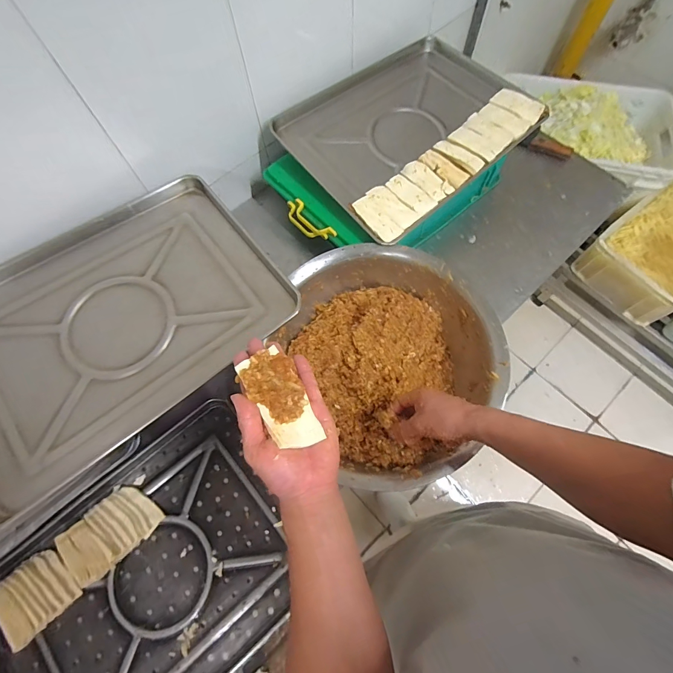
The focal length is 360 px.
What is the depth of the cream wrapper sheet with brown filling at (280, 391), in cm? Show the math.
Edge pixels: (256, 353), (305, 447)
True size ≈ 12.3 cm
Apparent size = √((305 - 256)² + (447 - 353)²) = 106 px
Distance from the camera = focal length · true size / apparent size = 360 · 12.3 / 106 = 41.8 cm
